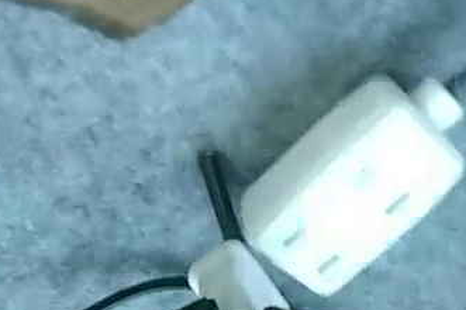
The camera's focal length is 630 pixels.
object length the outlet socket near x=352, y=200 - 59 mm.
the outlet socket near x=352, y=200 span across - 35 mm.
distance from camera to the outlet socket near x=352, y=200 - 152 mm.
